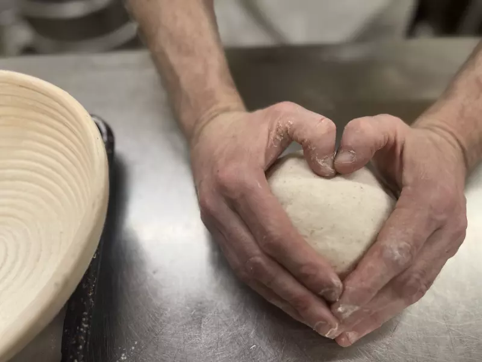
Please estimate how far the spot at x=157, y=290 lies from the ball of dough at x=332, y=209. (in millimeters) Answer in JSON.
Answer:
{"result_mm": 176}
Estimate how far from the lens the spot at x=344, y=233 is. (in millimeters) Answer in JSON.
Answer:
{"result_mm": 540}
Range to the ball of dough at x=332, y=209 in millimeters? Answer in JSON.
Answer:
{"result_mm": 542}
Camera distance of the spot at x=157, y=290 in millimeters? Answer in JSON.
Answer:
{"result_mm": 616}
